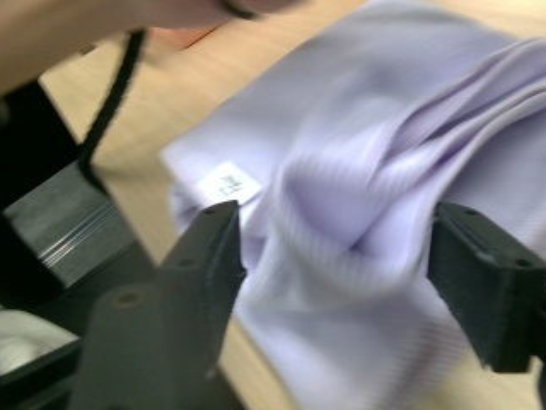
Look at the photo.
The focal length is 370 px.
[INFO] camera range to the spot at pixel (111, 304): 2.5 in
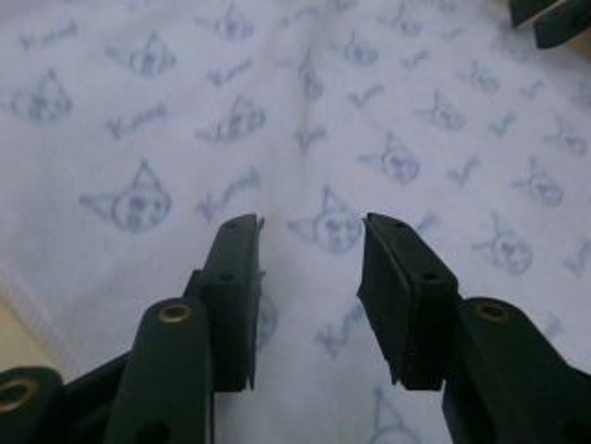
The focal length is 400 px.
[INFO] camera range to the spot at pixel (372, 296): 3.7 in
